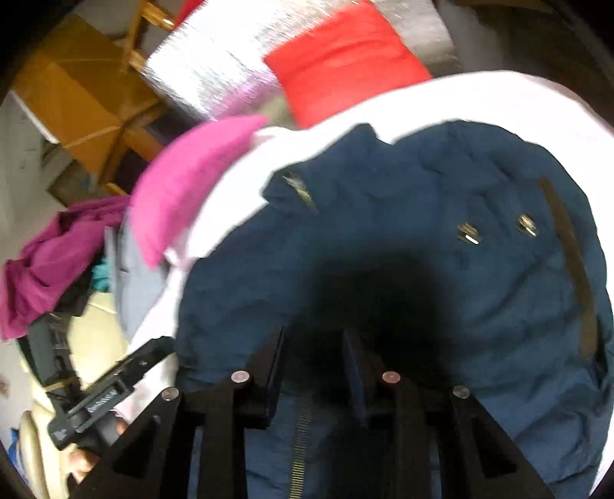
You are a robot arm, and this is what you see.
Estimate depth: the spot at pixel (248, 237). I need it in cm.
around 31.1 centimetres
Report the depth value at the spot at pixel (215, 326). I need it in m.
around 0.257 metres
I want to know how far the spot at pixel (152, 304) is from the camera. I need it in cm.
around 51.9 centimetres
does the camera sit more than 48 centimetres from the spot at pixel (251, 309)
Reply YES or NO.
NO
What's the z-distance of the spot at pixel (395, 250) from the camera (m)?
around 0.176 metres
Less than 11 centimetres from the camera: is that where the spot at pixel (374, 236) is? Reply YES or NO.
NO
